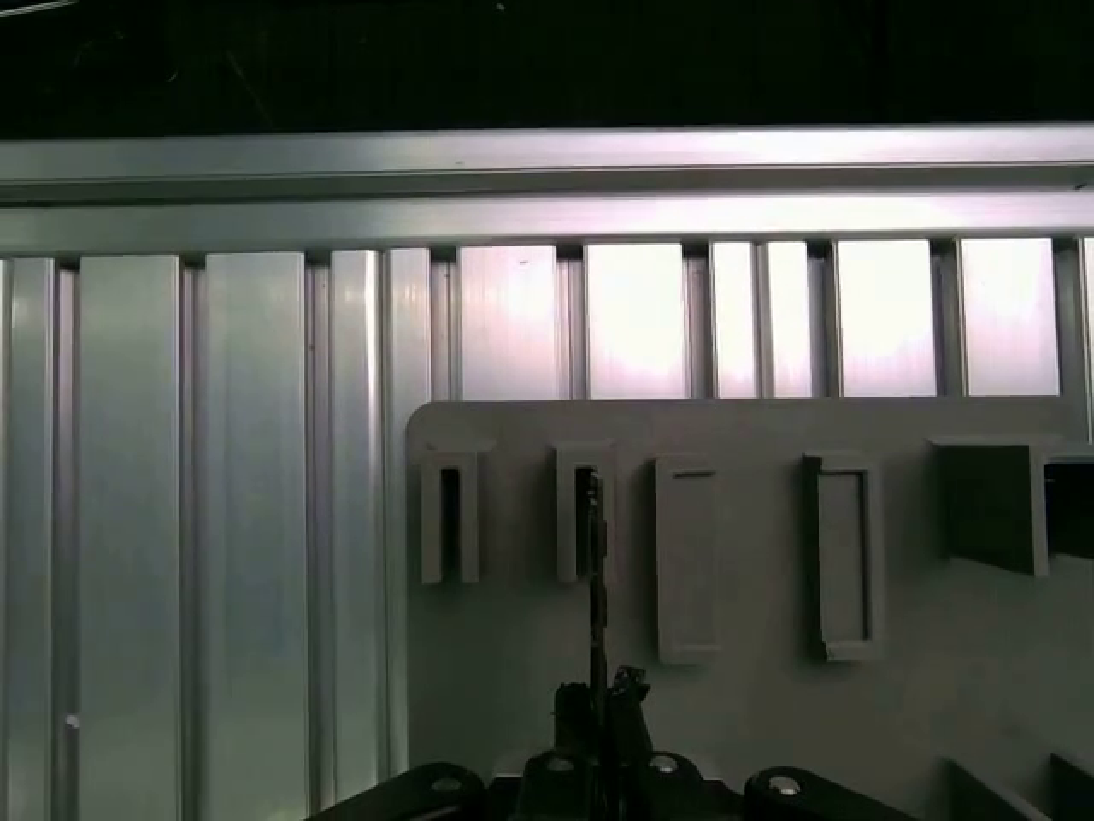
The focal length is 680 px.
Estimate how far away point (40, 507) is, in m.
0.207
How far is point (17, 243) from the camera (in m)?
0.210
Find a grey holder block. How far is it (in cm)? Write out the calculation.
Position in the image: (845, 479)
Edge pixels: (842, 453), (849, 661)
Size in the image = √((849 - 842)² + (661 - 453)²) = 208 px
True size ≈ 5.9 cm
Distance = focal length × true size / size in the image = 680 × 5.9 / 208 = 19.3 cm
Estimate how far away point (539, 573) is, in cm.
20.3
